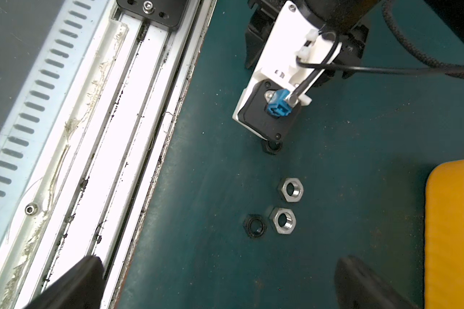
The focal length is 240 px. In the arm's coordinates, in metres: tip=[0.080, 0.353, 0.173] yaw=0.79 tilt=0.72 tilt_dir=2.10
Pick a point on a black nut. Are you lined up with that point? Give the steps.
Black nut: pixel (254, 225)
Going straight down, the gripper lands at: (181, 223)
Offset right in the picture: about 0.078 m
Offset up in the picture: about -0.003 m
Picture right, in the arm's axes = (cos(yaw), sin(yaw)) = (cos(0.79), sin(0.79)) = (0.704, 0.710)
Picture up, in the arm's axes = (-sin(yaw), cos(yaw)) = (-0.710, 0.704)
Move = offset right * picture right + offset up * picture up = 0.078 * (0.704, 0.710) + (-0.003) * (-0.710, 0.704) = (0.057, 0.053) m
Target = tip + move = (0.080, 0.353) + (0.057, 0.053) = (0.137, 0.406) m
Length of the move = sqrt(0.057^2 + 0.053^2) = 0.078 m
Lined up (within 0.02 m)? 0.078 >= 0.02, so no
